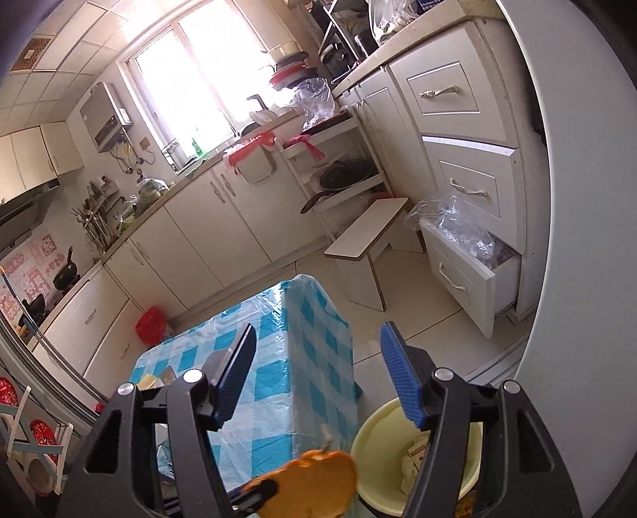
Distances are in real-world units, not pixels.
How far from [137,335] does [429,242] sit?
5.969ft

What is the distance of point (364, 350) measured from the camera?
77.3cm

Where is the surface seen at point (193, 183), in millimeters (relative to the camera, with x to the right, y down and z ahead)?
(-675, -455, 1147)

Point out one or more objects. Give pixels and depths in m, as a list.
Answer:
- bin (370, 430): 0.344 m

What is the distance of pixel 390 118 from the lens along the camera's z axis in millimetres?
645

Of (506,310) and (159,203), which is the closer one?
(506,310)

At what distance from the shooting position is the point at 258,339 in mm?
376

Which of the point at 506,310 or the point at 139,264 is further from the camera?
the point at 139,264

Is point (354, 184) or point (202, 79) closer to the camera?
point (354, 184)

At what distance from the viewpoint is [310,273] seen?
130.2 centimetres

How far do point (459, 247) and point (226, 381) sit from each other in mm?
554

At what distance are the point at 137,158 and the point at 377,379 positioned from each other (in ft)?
7.054

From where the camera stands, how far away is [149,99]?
1266 millimetres

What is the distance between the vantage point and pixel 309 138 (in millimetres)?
873

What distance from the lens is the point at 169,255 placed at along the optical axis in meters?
1.327

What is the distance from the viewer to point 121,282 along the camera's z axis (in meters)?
1.350

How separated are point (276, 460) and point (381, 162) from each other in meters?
1.075

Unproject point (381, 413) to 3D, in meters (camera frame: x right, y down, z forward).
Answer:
(0.106, 0.246, 0.354)
